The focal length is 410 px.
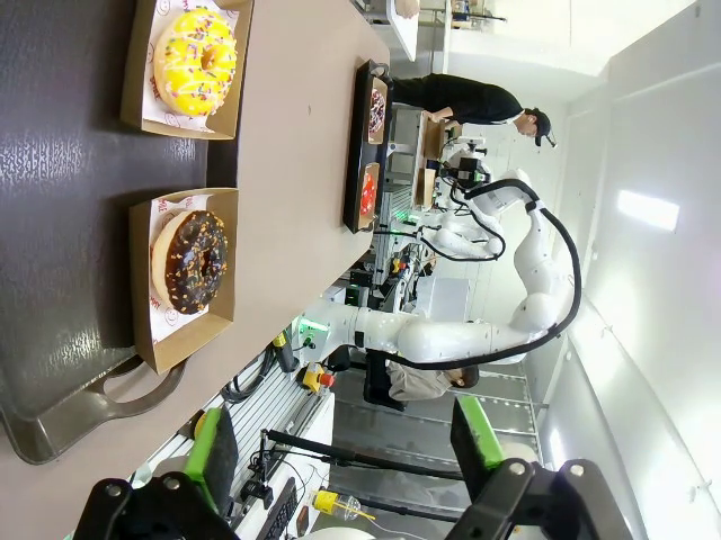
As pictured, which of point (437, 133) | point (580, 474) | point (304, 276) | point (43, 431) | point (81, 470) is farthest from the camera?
point (437, 133)

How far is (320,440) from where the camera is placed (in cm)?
134.9

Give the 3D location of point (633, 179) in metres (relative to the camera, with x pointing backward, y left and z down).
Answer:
(-2.643, -2.220, -0.782)

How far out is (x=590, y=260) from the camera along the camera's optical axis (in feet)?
11.109

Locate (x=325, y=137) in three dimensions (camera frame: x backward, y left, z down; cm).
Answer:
(-71.0, 5.2, -25.4)

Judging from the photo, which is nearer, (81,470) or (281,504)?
(81,470)

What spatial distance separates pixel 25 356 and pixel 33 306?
0.034 metres

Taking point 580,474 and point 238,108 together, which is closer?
point 580,474

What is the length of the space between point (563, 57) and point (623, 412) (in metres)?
3.188

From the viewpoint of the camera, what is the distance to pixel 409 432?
162.59 inches

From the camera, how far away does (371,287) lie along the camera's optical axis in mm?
2775

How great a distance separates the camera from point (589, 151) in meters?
3.518

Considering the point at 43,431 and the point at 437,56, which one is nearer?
the point at 43,431

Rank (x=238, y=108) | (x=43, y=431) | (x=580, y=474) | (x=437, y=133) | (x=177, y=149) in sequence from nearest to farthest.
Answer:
1. (x=580, y=474)
2. (x=43, y=431)
3. (x=177, y=149)
4. (x=238, y=108)
5. (x=437, y=133)

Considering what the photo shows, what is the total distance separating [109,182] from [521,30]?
13.759 ft

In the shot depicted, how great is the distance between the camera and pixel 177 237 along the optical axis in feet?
1.019

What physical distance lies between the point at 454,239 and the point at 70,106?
2.535 meters

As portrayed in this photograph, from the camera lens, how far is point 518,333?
0.999 meters

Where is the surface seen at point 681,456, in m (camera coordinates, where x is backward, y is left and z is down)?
(-1.543, -1.777, 0.968)

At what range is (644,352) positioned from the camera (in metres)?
2.241

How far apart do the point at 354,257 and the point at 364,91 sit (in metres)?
0.435

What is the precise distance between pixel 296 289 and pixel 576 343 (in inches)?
140.19

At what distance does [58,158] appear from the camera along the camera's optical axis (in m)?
0.208
